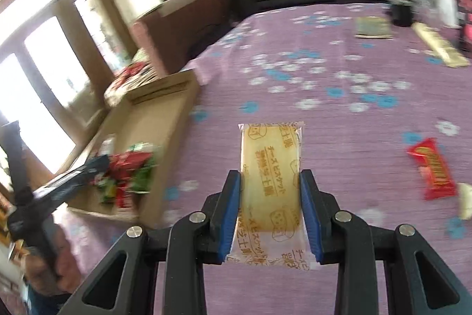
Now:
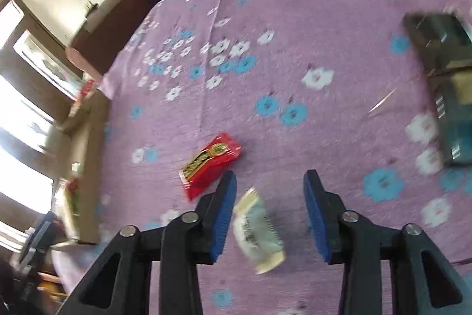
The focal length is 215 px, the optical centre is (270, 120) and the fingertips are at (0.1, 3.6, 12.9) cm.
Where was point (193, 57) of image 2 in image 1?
[327, 78]
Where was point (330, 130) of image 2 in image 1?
[458, 166]
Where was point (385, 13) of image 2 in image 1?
out of view
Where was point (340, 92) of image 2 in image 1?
[462, 142]
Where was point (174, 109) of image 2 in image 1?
[311, 118]
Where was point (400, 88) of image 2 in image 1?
out of view
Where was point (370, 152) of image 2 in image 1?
out of view
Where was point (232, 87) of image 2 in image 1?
[378, 116]
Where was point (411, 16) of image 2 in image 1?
out of view
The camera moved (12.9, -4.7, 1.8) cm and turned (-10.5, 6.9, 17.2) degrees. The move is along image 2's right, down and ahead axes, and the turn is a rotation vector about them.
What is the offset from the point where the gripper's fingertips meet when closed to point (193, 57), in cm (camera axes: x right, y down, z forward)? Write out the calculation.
Same point in image 1: (327, 78)
Lens distortion: too large to triangulate
Depth by eye ~ 28.4 cm
Right of the camera ~ -11.0 cm
Down from the camera ~ -9.0 cm
Offset = (right, down, depth) - fingertips = (-11.0, -9.0, 28.4) - (0.1, 3.6, 12.9) = (-11.1, -12.6, 15.5) cm
Between the fingers? no
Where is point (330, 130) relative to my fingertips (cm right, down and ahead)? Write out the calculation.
Same point in image 1: (458, 166)
Lens distortion: too large to triangulate
Depth by eye ~ 15.7 cm
Right of the camera = (x - centre x) * depth / focal length = (330 - 270) * 15.7 / 215 = 4.4 cm
Down from the camera = (y - centre y) * depth / focal length = (130 - 120) * 15.7 / 215 = 0.7 cm
Offset = (right, down, depth) - fingertips = (4.4, 0.7, 15.7) - (0.1, 3.6, 12.9) = (4.3, -2.9, 2.8) cm
Between the fingers? no
